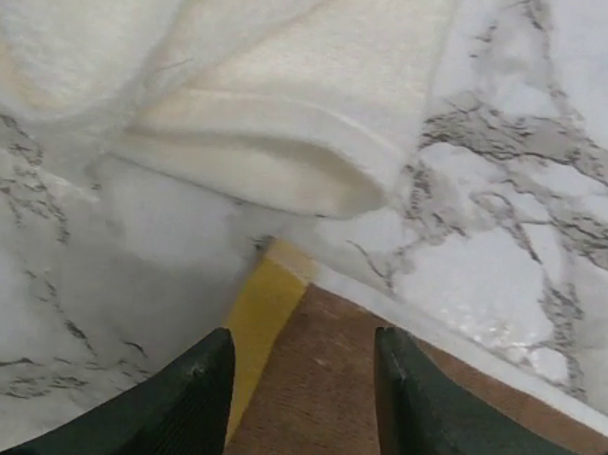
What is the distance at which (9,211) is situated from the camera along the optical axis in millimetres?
165

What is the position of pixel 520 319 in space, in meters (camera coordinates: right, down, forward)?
(0.073, 0.031, 0.202)

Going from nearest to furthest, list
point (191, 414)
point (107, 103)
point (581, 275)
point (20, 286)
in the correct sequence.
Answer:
point (191, 414)
point (107, 103)
point (20, 286)
point (581, 275)

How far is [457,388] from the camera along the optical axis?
0.101 meters

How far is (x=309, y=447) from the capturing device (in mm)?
180

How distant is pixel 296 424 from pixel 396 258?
0.059 meters

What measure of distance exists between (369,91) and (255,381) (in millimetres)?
89

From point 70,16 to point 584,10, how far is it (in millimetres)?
164

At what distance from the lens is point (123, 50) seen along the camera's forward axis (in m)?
0.134

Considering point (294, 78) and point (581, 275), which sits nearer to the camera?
point (294, 78)

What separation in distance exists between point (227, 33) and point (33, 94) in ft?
0.158

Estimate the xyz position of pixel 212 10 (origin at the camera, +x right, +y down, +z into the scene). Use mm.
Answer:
(-21, -51, 150)

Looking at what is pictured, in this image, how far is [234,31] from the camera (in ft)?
0.508

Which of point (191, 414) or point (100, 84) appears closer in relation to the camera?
point (191, 414)

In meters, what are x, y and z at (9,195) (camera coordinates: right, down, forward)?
(-0.077, -0.008, 0.165)

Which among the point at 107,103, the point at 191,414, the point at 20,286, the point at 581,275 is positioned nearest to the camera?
the point at 191,414

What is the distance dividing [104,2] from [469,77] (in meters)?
0.113

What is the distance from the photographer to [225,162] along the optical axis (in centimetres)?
17.6

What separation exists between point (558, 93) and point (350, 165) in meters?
0.089

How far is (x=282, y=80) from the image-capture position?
0.566ft

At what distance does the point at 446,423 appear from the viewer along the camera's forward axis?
0.281 feet

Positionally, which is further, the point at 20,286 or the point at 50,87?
the point at 20,286

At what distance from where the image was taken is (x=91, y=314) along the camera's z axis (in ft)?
0.558
